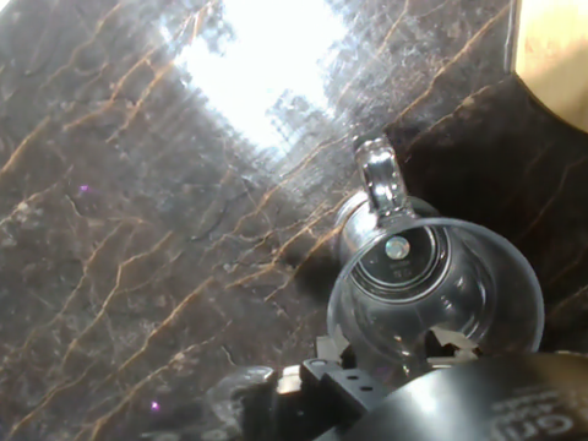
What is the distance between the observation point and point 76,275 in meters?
0.380

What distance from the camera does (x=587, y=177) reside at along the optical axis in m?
0.348

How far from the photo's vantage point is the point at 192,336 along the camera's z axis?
38.5cm

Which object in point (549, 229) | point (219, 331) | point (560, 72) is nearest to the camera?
point (560, 72)

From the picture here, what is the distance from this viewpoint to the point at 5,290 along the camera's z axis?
1.262 ft

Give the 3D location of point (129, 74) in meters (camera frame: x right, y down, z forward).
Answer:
(-0.103, -0.091, 0.348)

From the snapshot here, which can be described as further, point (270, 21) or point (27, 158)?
point (27, 158)

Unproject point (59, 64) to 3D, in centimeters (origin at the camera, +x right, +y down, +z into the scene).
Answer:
(-14.7, -9.8, 34.8)

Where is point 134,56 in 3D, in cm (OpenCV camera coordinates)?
(-9.9, -10.1, 34.5)

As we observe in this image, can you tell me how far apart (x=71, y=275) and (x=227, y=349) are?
11.8 cm

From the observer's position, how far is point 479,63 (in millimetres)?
336

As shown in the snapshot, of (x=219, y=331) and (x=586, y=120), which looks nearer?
(x=586, y=120)

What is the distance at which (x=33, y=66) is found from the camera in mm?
350

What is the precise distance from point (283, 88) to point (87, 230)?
161 mm

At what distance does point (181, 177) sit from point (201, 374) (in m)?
0.141

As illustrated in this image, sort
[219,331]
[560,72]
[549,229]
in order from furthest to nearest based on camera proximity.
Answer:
[219,331], [549,229], [560,72]

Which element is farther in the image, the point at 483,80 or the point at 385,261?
the point at 385,261

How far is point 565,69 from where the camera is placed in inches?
12.85

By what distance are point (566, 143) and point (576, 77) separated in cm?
4.0

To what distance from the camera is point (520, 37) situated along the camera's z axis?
1.066 feet

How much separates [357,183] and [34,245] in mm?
221

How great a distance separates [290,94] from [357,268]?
120mm

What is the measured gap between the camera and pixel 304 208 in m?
0.362
